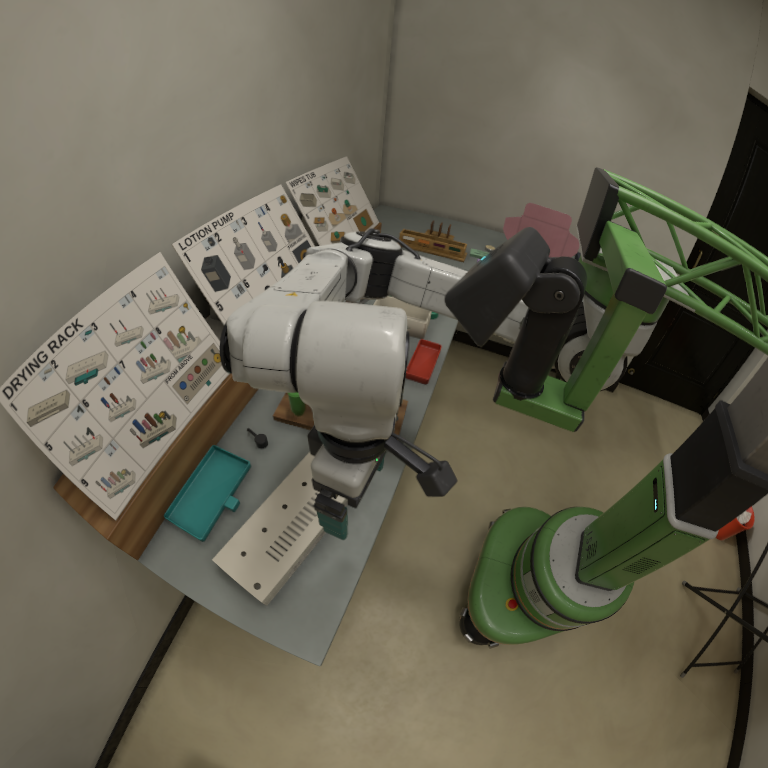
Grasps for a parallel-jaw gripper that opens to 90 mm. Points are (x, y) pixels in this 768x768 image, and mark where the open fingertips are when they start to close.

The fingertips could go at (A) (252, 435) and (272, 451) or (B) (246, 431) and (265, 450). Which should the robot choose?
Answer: B

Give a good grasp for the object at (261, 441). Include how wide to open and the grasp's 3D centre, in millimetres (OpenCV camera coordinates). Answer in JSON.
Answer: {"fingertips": [[255, 455], [269, 431]], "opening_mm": 68, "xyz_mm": [-269, 132, 772]}

